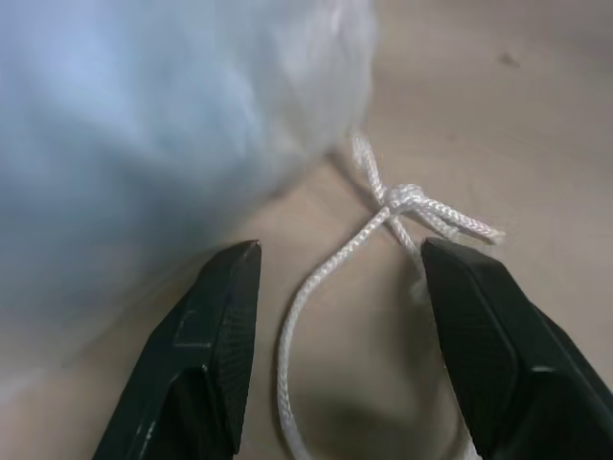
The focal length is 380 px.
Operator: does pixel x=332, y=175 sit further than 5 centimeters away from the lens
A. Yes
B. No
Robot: A. Yes
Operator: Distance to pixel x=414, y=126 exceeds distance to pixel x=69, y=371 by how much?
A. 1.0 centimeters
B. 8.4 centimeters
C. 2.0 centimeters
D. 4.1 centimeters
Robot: D. 4.1 centimeters
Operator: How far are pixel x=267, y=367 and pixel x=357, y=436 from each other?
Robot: 2.5 centimeters.
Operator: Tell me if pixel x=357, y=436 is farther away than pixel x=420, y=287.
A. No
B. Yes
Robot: A. No
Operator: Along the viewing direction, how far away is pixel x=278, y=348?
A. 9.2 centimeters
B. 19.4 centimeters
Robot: A. 9.2 centimeters
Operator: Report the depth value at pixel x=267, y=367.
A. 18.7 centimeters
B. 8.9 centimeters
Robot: B. 8.9 centimeters
